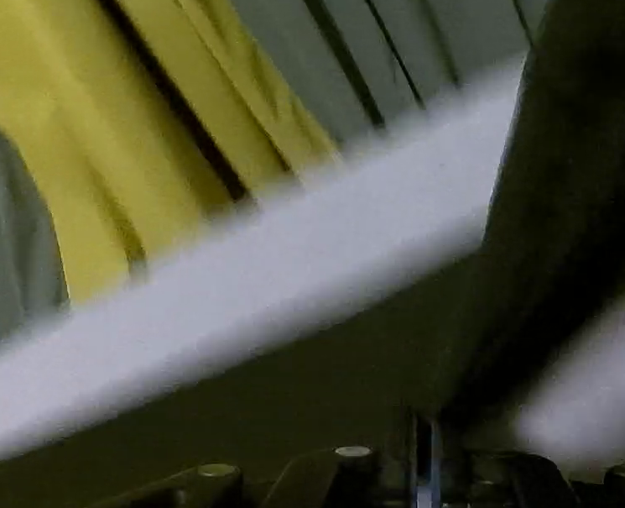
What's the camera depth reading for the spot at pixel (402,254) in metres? 0.30
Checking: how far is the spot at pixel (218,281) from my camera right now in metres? 0.36
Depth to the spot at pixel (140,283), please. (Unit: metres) 0.40
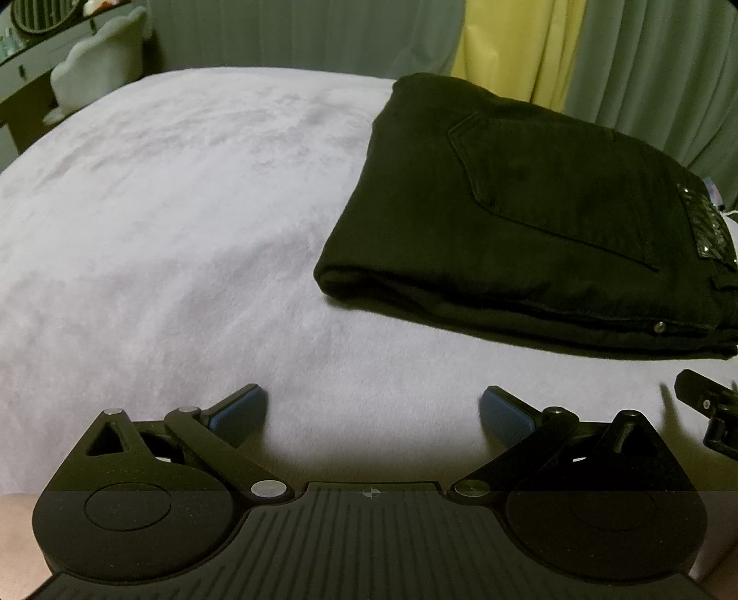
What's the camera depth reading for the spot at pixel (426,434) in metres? 0.15
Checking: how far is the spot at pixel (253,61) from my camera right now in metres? 0.99
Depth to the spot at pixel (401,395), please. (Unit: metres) 0.16
